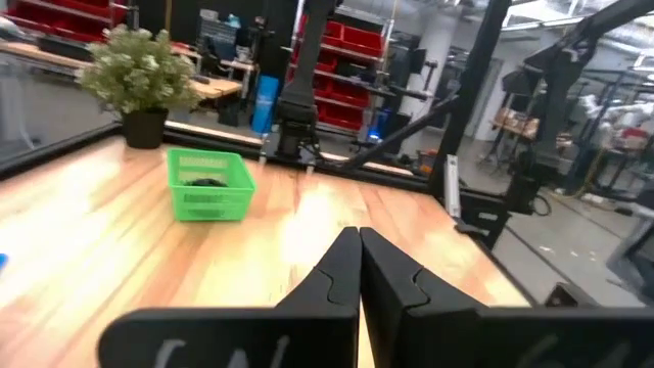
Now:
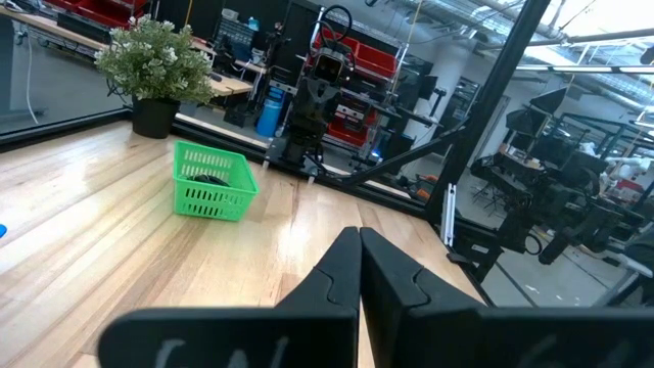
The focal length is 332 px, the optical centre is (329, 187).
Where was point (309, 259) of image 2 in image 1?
[315, 248]
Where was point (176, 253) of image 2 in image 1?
[182, 259]
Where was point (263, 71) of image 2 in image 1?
[250, 67]
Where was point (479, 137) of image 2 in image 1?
[474, 105]
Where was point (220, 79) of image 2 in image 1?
[208, 81]
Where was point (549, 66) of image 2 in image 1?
[539, 23]
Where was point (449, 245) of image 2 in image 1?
[456, 217]
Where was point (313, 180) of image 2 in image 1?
[312, 169]
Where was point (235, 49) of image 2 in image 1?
[219, 49]
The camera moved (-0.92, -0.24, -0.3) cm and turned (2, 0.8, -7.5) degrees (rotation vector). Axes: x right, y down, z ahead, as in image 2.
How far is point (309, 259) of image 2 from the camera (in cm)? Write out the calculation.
Match in image 1: (315, 248)
Lens distortion: small
Without the rotation = (315, 248) rotated by (-2, -0.8, 7.5) degrees = (302, 257)
Disparity in x = 302 - 309 = -7 px, too small to triangulate
Depth ≈ 46.4 cm
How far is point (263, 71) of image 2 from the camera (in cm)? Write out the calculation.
Match in image 1: (250, 67)
Lens distortion: small
Without the rotation = (250, 67) rotated by (-2, -0.8, 7.5) degrees = (262, 70)
Disparity in x = 262 - 263 = -1 px, too small to triangulate
Depth ≈ 429.7 cm
